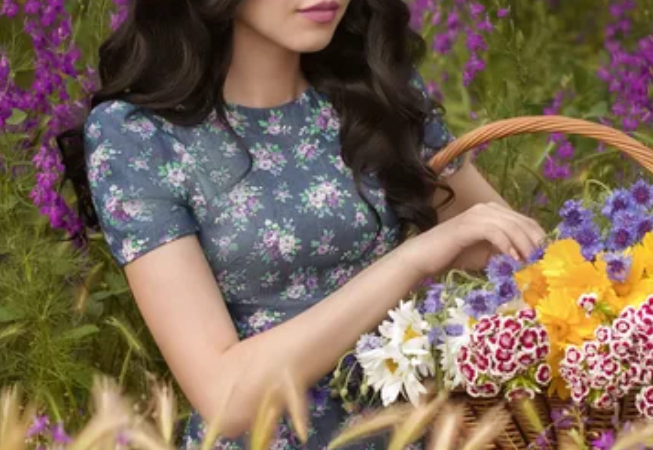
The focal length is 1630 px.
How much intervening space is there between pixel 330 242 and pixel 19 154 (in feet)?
2.87

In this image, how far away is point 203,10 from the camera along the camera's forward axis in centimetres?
295

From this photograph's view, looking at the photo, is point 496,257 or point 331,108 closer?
point 496,257

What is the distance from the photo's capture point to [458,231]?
274cm

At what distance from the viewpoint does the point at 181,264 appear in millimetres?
2794

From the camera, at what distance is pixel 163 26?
3.05m

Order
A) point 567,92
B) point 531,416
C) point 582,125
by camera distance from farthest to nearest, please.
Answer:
point 567,92 → point 582,125 → point 531,416

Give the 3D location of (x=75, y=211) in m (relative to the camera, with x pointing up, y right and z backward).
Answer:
(0.03, -0.56, -3.62)

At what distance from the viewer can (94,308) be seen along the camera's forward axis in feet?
11.6

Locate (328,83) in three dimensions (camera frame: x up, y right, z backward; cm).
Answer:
(28, 0, -319)

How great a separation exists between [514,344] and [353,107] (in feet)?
2.59

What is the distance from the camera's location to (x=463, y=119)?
508 centimetres

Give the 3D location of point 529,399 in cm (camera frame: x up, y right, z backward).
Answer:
(-27, 32, -255)

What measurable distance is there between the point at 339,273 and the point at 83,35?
6.23ft

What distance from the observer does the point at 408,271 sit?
2715 millimetres

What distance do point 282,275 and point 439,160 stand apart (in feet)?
1.24

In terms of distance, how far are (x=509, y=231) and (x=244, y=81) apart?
2.12 ft

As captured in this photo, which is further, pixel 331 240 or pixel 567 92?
pixel 567 92

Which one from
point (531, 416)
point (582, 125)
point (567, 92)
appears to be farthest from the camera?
point (567, 92)

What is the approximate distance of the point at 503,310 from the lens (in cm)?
264

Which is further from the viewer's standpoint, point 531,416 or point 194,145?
point 194,145

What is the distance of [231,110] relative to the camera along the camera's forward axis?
9.98 ft

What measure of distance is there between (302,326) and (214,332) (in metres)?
0.16
